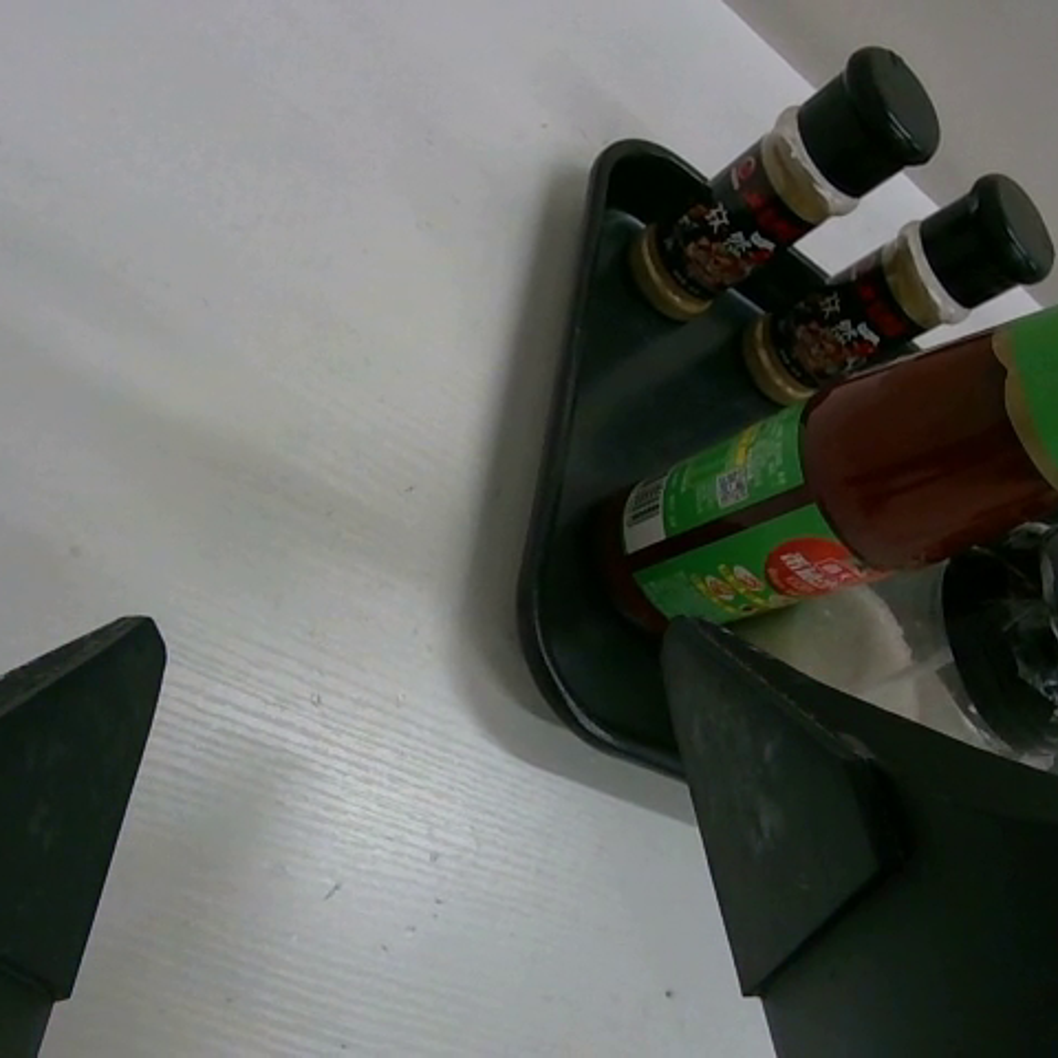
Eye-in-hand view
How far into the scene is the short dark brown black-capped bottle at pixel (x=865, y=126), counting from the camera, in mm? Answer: Approximately 261 mm.
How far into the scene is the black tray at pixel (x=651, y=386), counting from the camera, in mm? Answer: Approximately 323 mm.
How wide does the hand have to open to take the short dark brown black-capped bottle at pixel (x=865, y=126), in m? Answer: Approximately 0.036 m.
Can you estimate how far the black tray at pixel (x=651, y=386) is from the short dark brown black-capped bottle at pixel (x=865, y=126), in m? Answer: Approximately 0.106 m.
